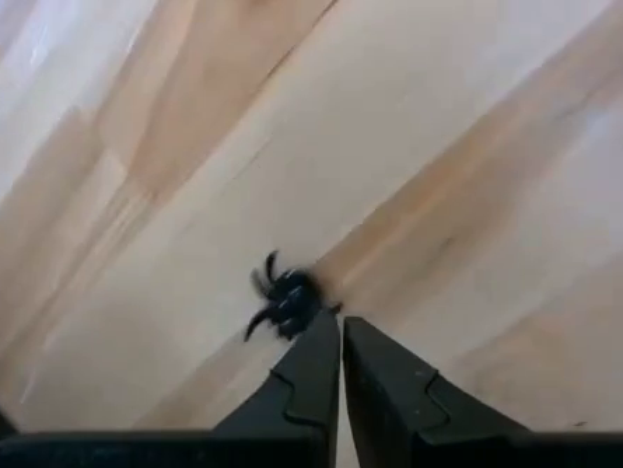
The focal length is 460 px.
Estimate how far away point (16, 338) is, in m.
0.170
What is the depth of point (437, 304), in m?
0.124
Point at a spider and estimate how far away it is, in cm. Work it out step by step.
Pixel: (290, 292)
Opposite edges: (262, 296), (325, 303)
Span in the image = sqrt((325 - 262)^2 + (303 - 296)^2) = 63 px
Actual span ≈ 1.9 cm
Depth = focal length * actual span / span in the image = 460 * 1.9 / 63 = 13.9 cm
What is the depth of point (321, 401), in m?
0.065
